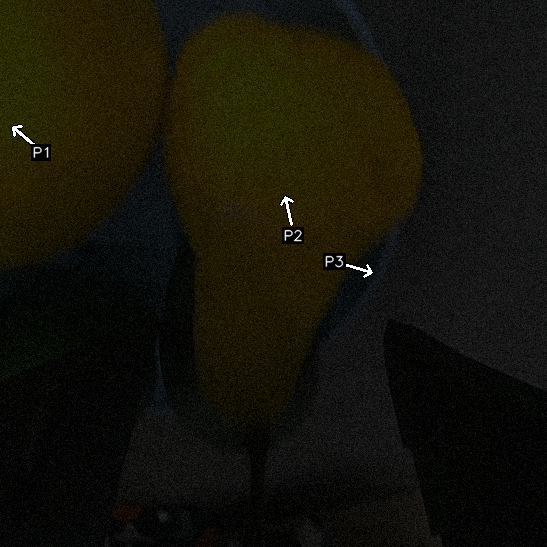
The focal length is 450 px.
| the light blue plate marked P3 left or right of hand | Right. |
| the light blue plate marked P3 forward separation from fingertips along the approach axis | 2.3 centimeters. |
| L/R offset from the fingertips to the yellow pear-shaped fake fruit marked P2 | Right: 0.5 centimeters. |
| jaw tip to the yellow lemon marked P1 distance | 9.7 centimeters. |
